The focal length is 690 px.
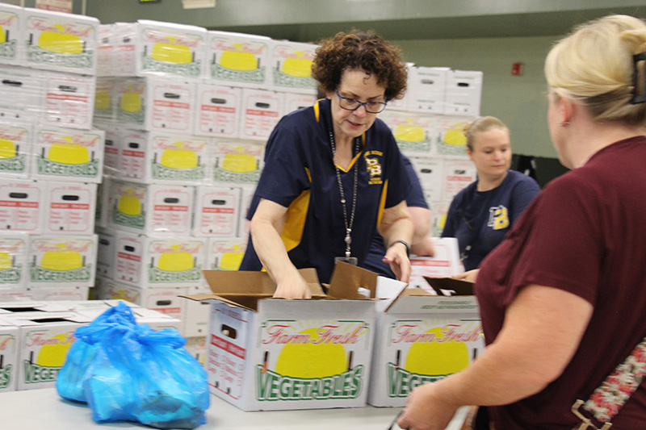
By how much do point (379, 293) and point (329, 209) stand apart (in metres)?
0.31

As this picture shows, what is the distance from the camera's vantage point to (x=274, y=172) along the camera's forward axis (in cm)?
207

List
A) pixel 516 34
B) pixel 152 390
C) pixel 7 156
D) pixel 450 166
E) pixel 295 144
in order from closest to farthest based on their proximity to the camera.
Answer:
pixel 152 390 → pixel 295 144 → pixel 7 156 → pixel 450 166 → pixel 516 34

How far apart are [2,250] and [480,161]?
2.95m

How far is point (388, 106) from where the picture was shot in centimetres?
525

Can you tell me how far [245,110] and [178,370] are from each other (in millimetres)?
3417

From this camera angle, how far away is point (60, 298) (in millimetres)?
4547

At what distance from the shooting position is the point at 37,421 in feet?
4.97

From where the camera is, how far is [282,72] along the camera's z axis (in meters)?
4.87

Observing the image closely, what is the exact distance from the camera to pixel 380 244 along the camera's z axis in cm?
306

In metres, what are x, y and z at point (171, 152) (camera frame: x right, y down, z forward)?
(-1.02, -0.42, 4.66)

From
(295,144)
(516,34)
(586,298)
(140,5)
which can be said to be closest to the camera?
(586,298)

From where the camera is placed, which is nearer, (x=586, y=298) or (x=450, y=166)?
(x=586, y=298)

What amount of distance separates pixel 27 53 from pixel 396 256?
126 inches

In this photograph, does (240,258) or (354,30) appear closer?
(354,30)

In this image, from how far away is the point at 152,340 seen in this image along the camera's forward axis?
5.19 ft

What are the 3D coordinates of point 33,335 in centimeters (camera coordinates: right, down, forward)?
(-114, 48, 274)

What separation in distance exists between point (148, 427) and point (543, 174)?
19.6 ft

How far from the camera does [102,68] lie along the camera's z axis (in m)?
5.04

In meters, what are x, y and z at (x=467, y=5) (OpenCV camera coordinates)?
(1.55, -2.25, 7.44)

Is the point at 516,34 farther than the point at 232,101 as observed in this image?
Yes

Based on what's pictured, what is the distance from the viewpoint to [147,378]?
1527 millimetres

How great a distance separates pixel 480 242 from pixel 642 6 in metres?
4.27
